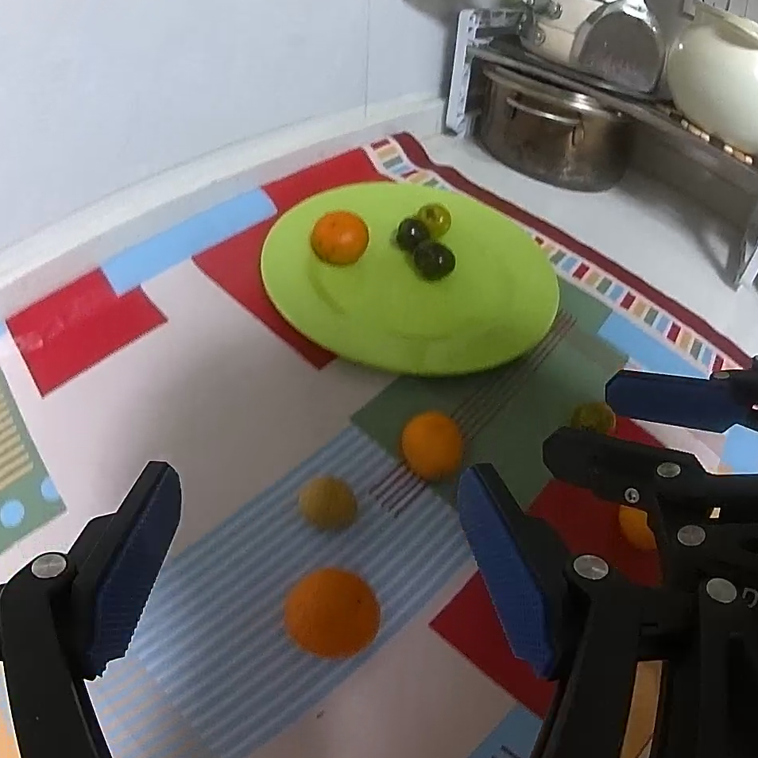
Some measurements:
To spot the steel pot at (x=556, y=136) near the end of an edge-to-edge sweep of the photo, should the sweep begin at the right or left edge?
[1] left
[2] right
[1]
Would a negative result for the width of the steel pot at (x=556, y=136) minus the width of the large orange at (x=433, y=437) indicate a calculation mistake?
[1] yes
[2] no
[1]
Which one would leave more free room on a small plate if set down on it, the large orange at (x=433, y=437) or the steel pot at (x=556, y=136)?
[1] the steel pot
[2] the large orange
[2]
